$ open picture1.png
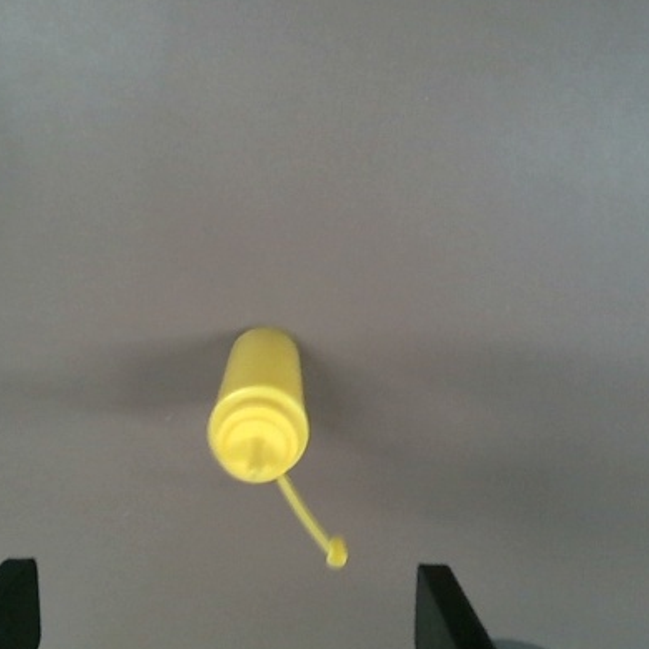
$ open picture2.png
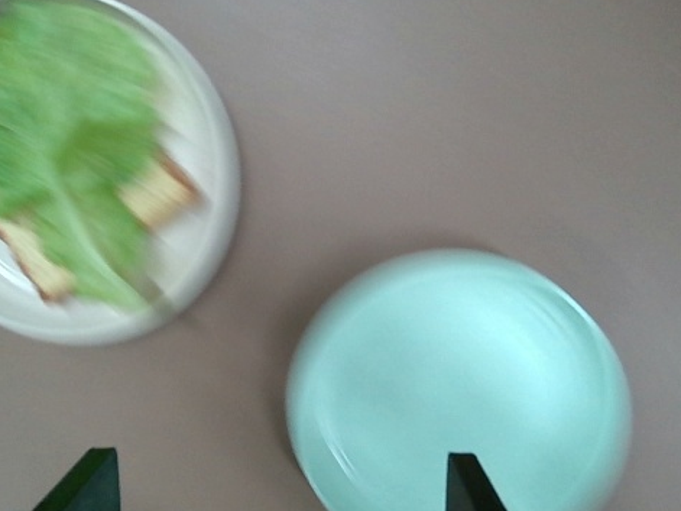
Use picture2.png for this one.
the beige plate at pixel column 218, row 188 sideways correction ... 4.9 cm to the left.
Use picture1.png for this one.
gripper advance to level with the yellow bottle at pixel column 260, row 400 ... 14.0 cm.
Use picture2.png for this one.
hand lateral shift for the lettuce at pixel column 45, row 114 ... 13.5 cm to the left.
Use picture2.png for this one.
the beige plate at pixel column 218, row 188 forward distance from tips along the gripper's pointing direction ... 17.1 cm.
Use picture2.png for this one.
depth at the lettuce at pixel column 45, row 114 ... 29.4 cm.
